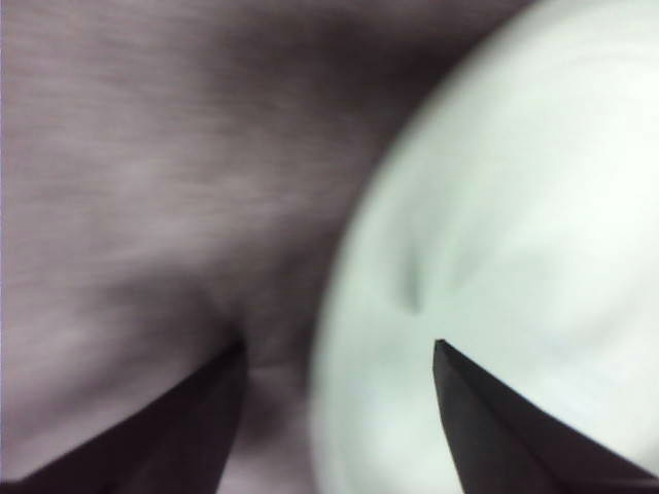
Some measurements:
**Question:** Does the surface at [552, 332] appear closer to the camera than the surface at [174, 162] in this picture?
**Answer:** no

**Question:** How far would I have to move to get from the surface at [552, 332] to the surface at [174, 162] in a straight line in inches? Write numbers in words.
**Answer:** five inches

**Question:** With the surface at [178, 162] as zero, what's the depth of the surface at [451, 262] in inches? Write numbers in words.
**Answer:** one inch

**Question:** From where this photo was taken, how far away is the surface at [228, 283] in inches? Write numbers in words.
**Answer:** five inches

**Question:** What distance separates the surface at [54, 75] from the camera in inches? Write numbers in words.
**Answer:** four inches

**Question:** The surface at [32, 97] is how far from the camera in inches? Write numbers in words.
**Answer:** four inches

